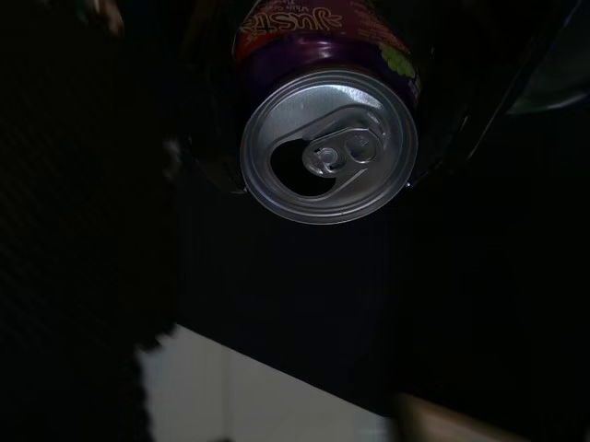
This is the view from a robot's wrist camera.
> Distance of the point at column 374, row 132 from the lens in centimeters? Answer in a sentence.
That's 7.7 cm.
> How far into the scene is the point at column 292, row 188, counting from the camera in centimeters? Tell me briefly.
Looks like 8.8 cm.
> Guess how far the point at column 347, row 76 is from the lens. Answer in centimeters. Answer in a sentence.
That's 7.0 cm.
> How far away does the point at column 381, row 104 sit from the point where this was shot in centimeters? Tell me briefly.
7.3 cm or so.
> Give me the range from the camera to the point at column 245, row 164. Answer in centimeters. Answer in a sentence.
The point at column 245, row 164 sits about 8.2 cm away.
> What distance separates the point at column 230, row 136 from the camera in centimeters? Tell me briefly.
Estimated at 7.7 cm.
